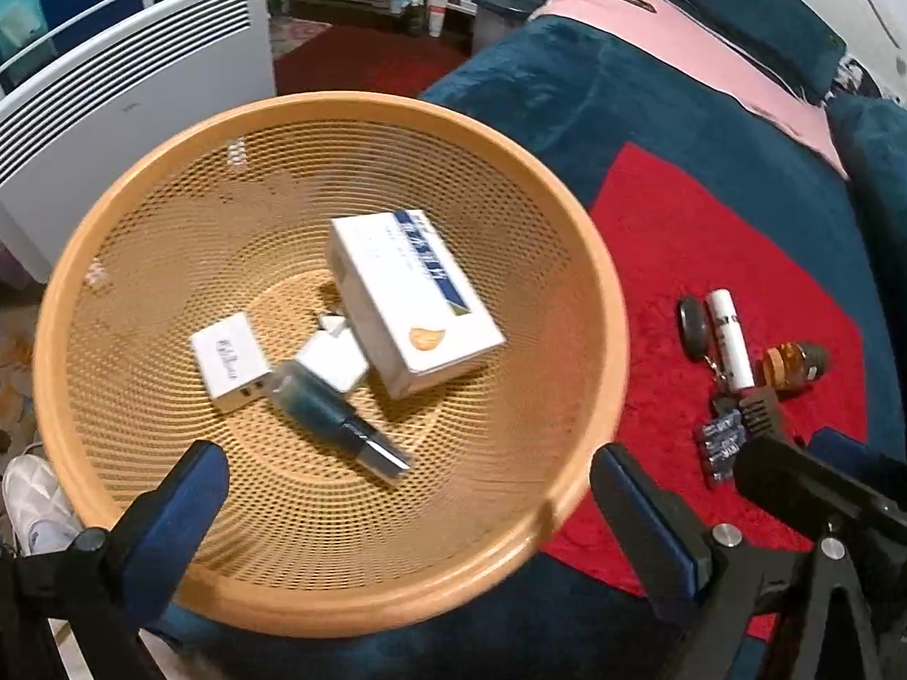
farther item, the teal bottle vs the pink blanket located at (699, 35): The pink blanket
farther from camera (the white panel heater vs the large white box located at (413, 300)): The white panel heater
gripper opening for the white charger: 4 cm
estimated 3D distance, the white panel heater located at (112, 99) to the pink blanket: 140 cm
the small white box located at (229, 360) camera range: 23 cm
